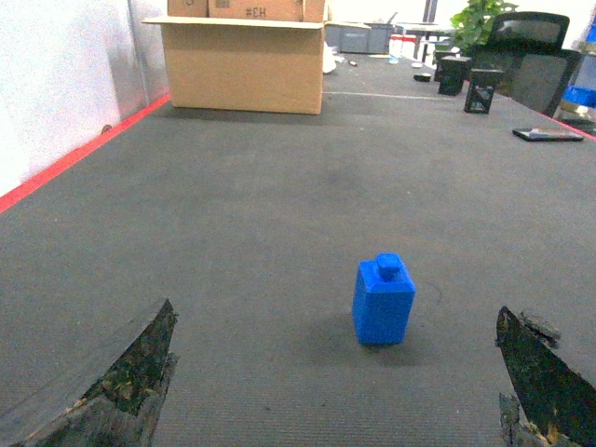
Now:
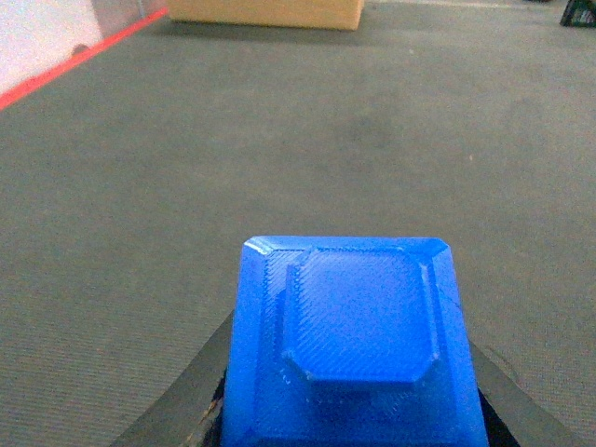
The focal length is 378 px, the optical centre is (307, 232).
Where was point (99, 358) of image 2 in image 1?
[203, 297]
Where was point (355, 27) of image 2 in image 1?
[318, 112]
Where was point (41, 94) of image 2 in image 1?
[92, 159]
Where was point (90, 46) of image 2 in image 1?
[113, 126]
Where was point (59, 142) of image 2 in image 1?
[121, 189]
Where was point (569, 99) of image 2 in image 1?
[470, 158]
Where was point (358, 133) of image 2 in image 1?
[333, 180]
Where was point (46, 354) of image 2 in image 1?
[169, 296]
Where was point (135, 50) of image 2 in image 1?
[152, 128]
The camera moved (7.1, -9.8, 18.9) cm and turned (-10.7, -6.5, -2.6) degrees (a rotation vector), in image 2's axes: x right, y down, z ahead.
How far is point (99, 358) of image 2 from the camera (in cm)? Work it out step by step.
Match in image 1: (203, 297)
Lens distortion: small
Without the rotation = (203, 297) rotated by (10.7, 6.5, 2.6) degrees = (248, 221)
Parallax in x = 248 - 99 = 149 px
Pixels from centre = 248 - 307 = -59 px
Depth = (focal length × move right - pixels from centre × move ahead) / parallax = (378 × 7.1 - (-59) × 18.9) / 149 = (2683.8 - (-1115.1)) / 149 = 3798.9 / 149 = 25.5 cm
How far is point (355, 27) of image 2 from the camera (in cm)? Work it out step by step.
Match in image 1: (318, 112)
Lens distortion: small
Without the rotation = (318, 112) rotated by (10.7, 6.5, 2.6) degrees = (372, 28)
Parallax in x = 372 - 355 = 17 px
Pixels from centre = 372 - 307 = 65 px
Depth = (focal length × move right - pixels from centre × move ahead) / parallax = (378 × 7.1 - 65 × 18.9) / 17 = (2683.8 - 1228.5) / 17 = 1455.3 / 17 = 85.6 cm
